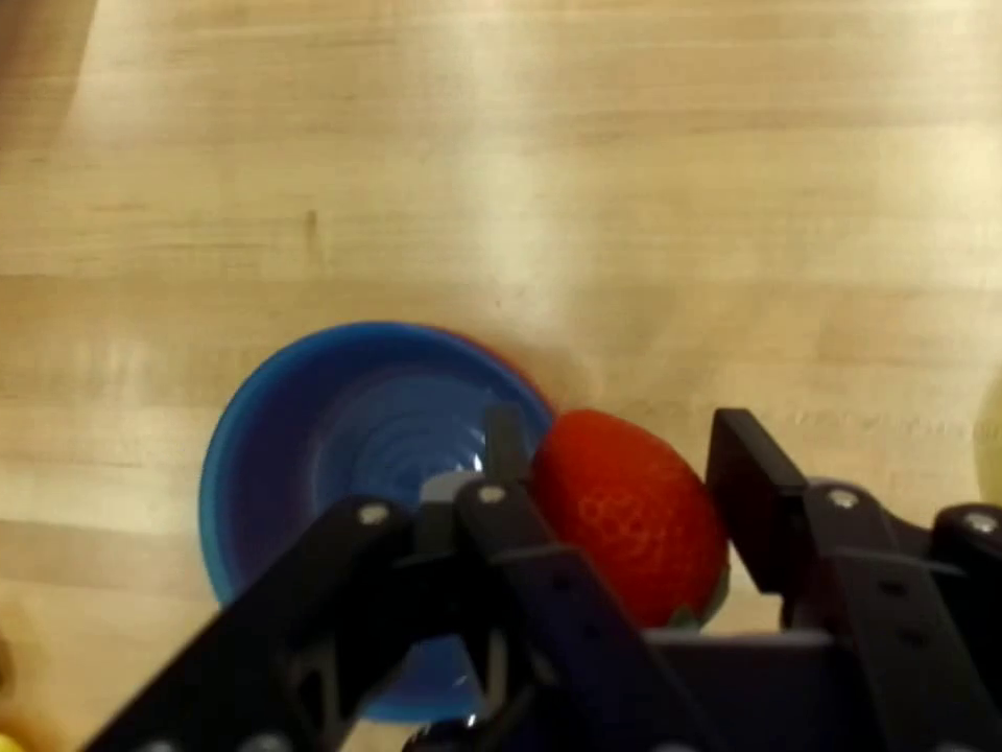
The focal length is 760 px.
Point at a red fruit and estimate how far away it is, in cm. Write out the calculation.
Position in the image: (637, 517)
Edge pixels: (553, 421), (719, 608)
Apparent size = √((719 − 553)² + (608 − 421)²) = 250 px
Actual size ≈ 5.1 cm
Depth = focal length × actual size / apparent size = 760 × 5.1 / 250 = 15.5 cm
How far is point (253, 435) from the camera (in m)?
0.241
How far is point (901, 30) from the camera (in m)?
0.244
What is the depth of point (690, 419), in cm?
26.2
